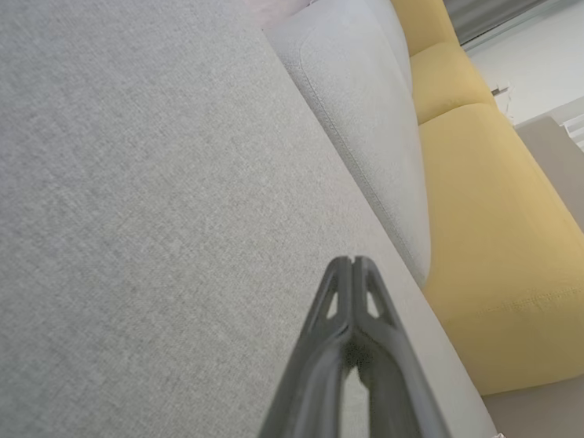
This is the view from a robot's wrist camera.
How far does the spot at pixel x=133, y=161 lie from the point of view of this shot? roughly 19.5 cm
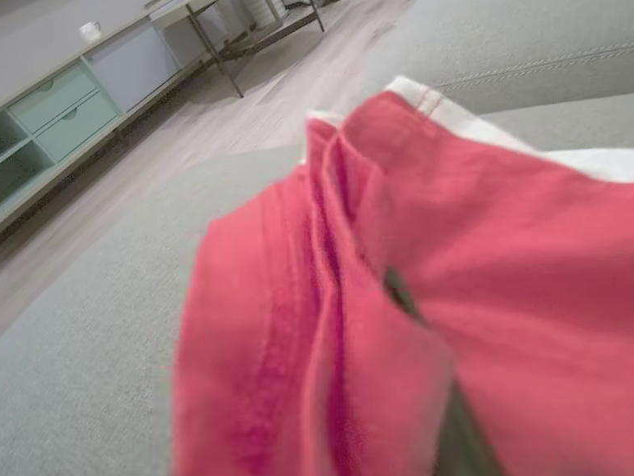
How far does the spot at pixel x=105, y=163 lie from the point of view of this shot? roughly 224.7 cm
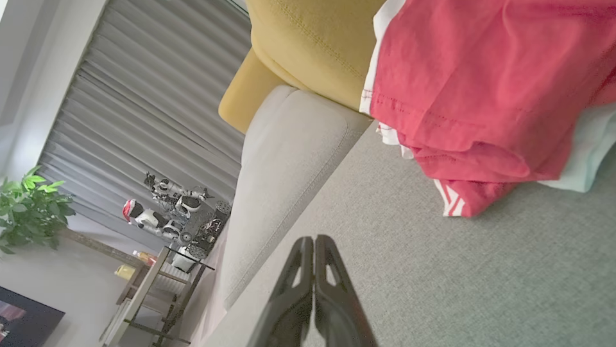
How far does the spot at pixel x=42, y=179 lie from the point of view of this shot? roughly 315.2 cm
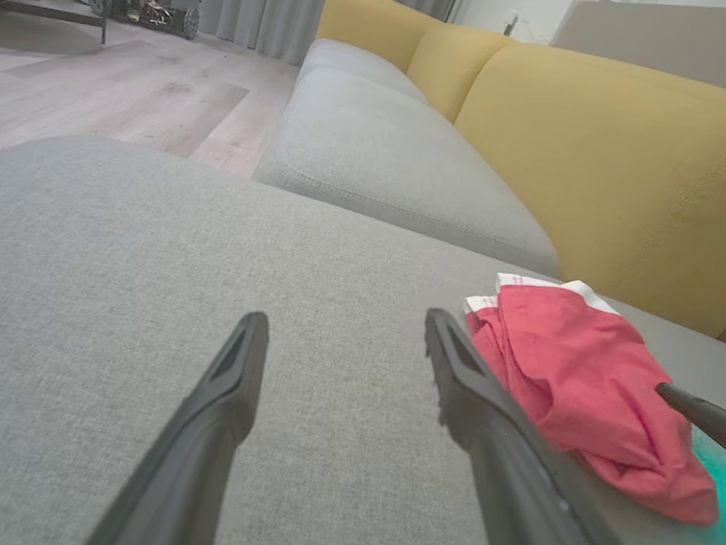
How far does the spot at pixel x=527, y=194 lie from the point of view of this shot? roughly 98.4 cm
